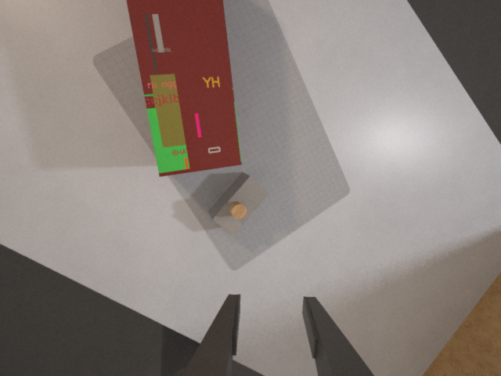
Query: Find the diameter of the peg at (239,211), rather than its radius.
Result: Roughly 1.7 cm
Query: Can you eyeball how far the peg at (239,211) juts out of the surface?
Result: Roughly 1.5 cm
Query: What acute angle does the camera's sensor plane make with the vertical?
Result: Roughly 70°
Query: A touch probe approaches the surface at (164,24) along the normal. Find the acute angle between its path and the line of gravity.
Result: Roughly 0°
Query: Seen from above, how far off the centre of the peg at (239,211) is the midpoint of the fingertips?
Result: Roughly 2.2 cm
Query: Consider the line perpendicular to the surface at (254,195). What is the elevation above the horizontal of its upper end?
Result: Roughly 90°
